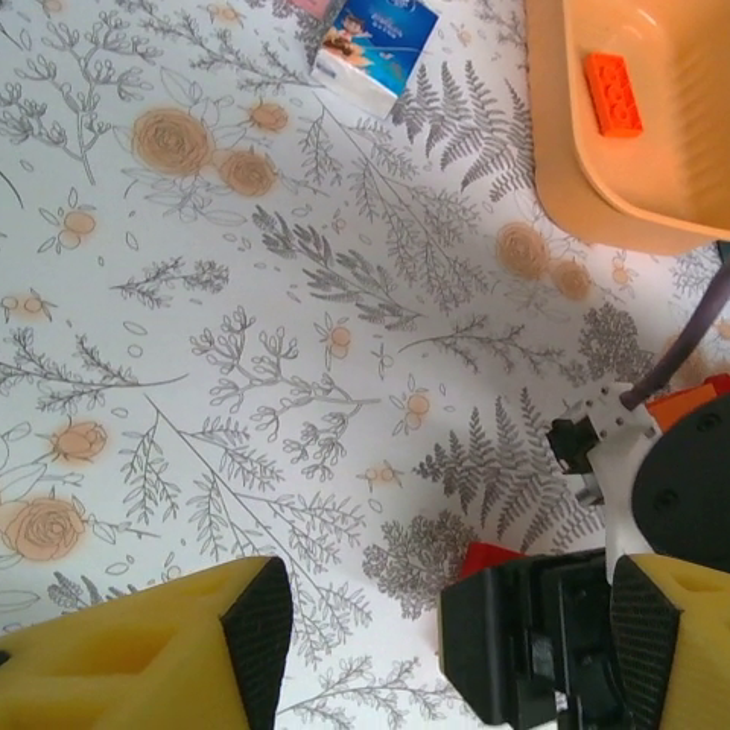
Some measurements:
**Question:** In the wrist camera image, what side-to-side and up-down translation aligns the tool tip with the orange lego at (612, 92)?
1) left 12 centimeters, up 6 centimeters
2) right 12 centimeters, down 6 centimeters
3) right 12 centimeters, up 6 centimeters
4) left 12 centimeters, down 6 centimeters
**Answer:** 3)

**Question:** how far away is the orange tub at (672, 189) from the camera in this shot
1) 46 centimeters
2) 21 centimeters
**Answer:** 1)

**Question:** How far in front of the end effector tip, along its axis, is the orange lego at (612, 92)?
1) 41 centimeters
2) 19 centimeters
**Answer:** 1)

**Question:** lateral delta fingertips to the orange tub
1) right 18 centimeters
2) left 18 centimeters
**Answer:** 1)

